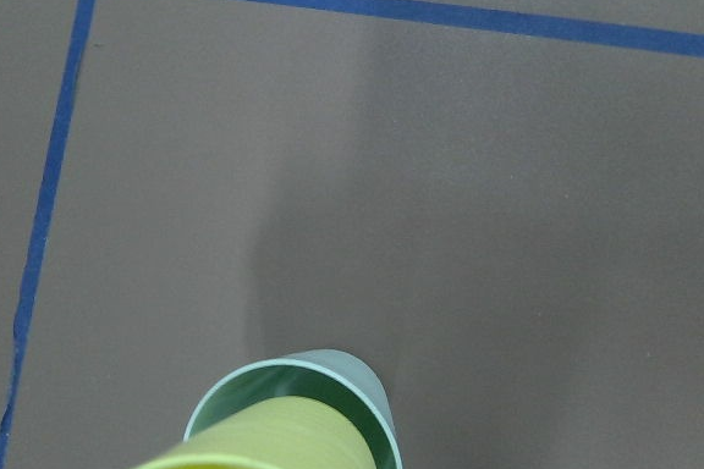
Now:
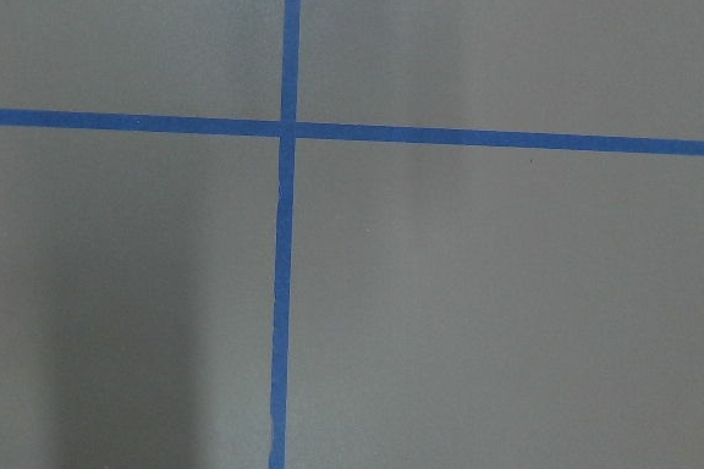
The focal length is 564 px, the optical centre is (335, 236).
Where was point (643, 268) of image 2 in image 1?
out of view
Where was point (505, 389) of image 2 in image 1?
out of view
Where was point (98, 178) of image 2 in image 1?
[652, 120]
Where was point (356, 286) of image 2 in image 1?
out of view
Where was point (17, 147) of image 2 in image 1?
[550, 66]
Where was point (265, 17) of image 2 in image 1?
out of view
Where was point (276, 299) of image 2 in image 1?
out of view
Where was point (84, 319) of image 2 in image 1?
[602, 305]
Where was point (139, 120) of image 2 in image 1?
out of view
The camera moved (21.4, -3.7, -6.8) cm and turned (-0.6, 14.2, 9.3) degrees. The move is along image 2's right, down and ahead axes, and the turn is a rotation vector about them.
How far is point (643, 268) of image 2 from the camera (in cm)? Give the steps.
In image 1: out of view, so can't triangulate
Depth ≈ 38.1 cm
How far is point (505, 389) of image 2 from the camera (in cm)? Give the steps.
In image 1: out of view, so can't triangulate
Depth ≈ 37.2 cm
